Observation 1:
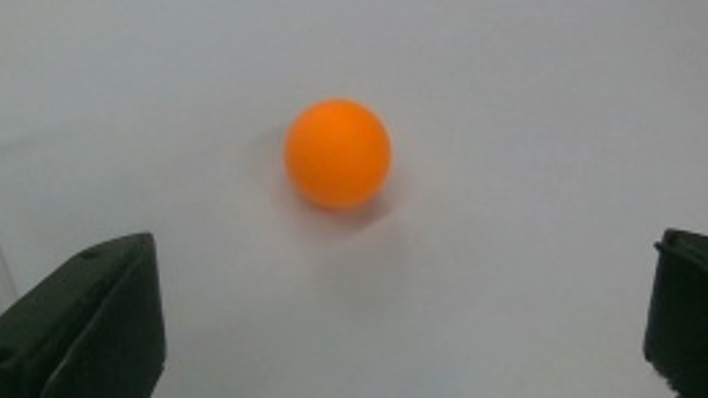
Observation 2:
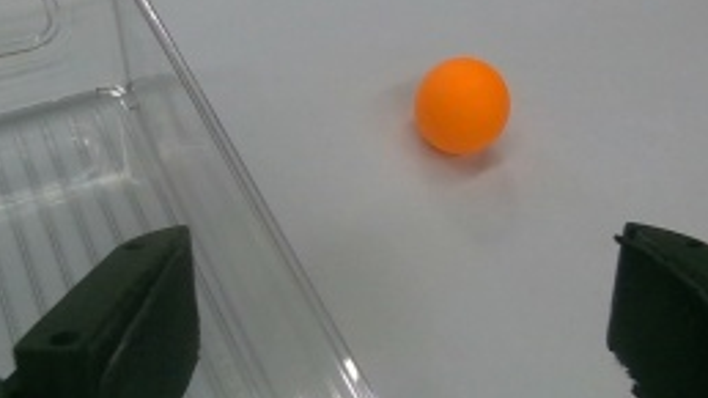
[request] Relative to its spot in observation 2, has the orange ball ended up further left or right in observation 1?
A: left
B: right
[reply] A
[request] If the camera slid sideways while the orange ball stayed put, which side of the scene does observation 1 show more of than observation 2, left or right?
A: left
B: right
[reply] B
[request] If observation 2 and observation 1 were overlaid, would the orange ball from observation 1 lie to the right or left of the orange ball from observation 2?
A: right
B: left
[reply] B
